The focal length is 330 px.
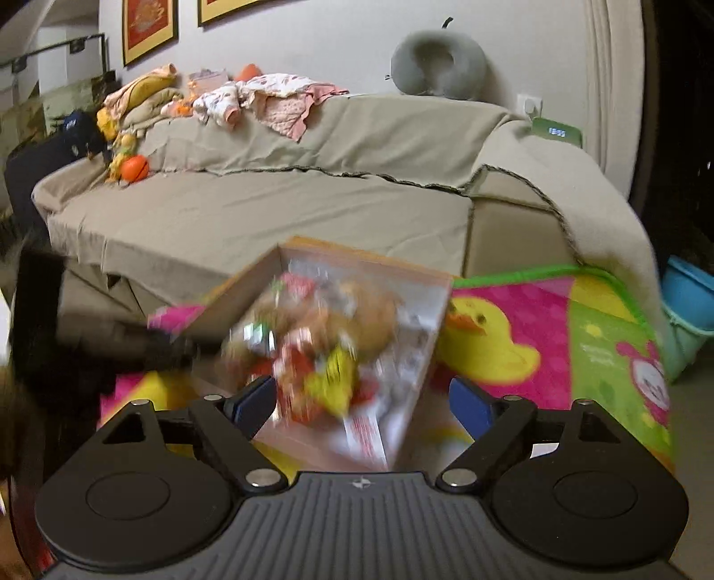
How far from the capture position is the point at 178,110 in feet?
4.077

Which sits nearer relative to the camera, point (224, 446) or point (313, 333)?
point (224, 446)

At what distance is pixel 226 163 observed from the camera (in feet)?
4.027

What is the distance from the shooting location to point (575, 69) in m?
0.713

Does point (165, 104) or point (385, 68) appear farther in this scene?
point (165, 104)

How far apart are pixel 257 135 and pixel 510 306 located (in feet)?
3.688

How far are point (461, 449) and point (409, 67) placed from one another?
1086 millimetres

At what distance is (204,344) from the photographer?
244 mm

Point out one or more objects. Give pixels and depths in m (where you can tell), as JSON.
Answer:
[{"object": "bread packet", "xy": [375, 321], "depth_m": 0.282}, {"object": "blue bucket", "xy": [689, 285]}, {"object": "box", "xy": [430, 330]}]

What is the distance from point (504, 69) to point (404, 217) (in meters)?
0.696

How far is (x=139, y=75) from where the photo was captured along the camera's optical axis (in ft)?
4.608

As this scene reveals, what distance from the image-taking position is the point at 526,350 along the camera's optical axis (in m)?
0.306

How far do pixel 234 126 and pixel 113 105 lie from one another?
1006 millimetres

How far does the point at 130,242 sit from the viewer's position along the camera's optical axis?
0.788 m

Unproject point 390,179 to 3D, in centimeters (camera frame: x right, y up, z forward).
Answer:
(8.7, 37.1, 97.0)

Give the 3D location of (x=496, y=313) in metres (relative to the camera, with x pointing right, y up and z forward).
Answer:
(0.150, -0.014, 0.351)

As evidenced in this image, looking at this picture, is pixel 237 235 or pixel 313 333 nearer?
pixel 313 333

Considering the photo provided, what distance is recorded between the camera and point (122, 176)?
1224 millimetres
